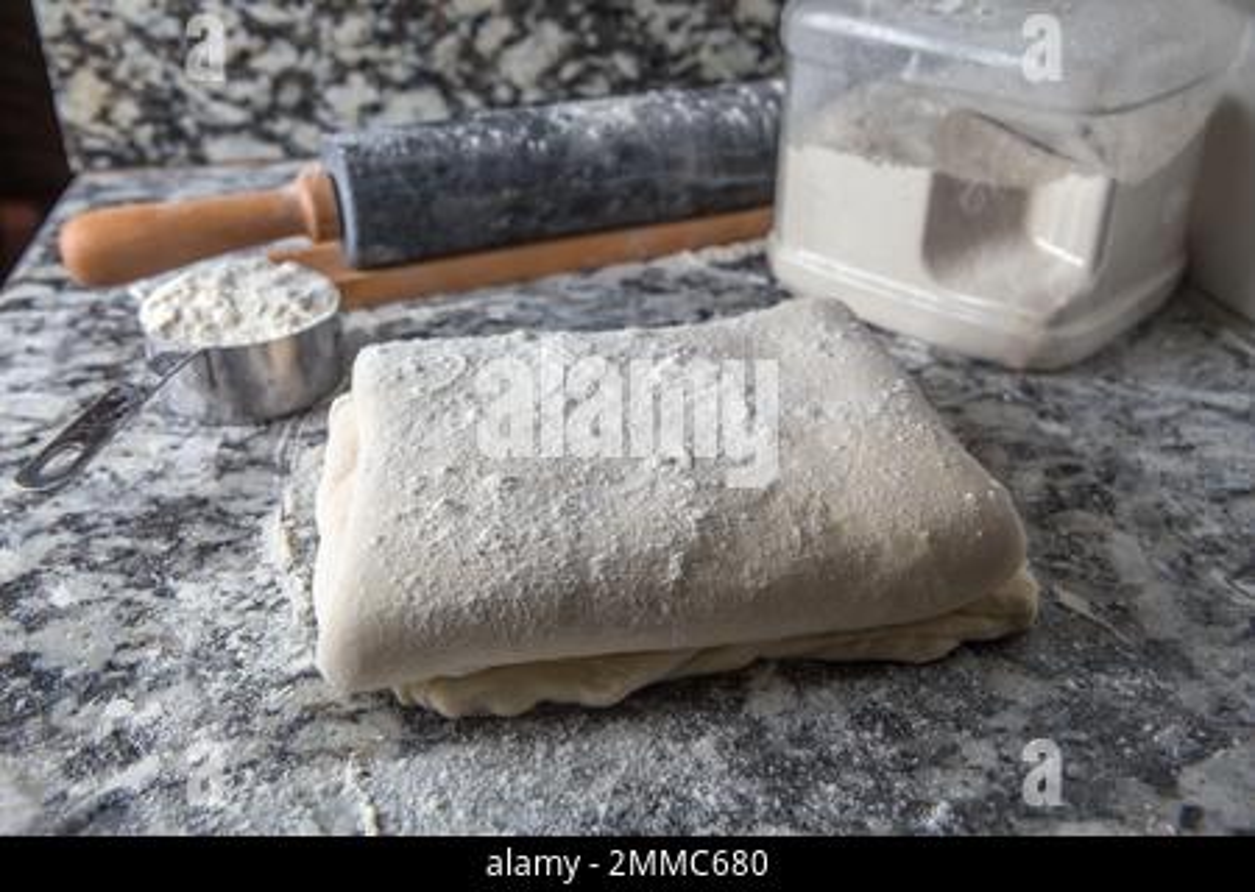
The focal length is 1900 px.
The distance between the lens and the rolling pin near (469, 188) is 835 millimeters.
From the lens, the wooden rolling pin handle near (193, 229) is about 806 millimeters away.
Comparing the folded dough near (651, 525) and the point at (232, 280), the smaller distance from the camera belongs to the folded dough near (651, 525).
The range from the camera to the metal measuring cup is 750 millimeters.
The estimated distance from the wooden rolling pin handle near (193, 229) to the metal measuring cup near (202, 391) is 91 millimeters.
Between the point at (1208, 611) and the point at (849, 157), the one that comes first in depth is the point at (1208, 611).
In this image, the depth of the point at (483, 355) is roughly 705 millimeters.
